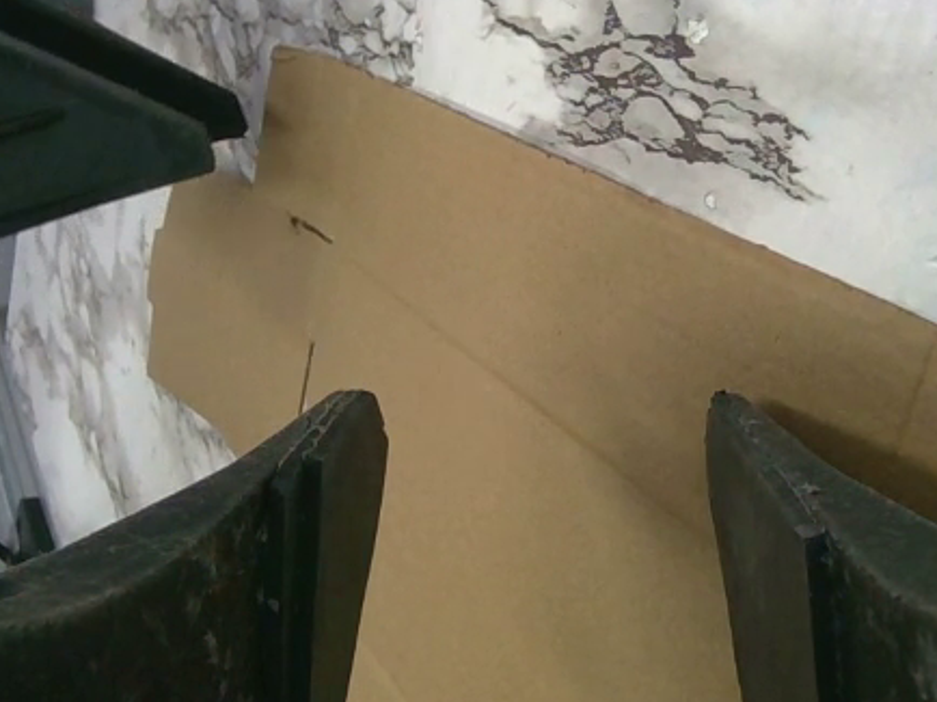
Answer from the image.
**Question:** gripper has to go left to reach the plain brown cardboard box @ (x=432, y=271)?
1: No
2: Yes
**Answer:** 2

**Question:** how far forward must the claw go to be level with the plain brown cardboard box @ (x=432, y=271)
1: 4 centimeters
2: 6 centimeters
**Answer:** 2

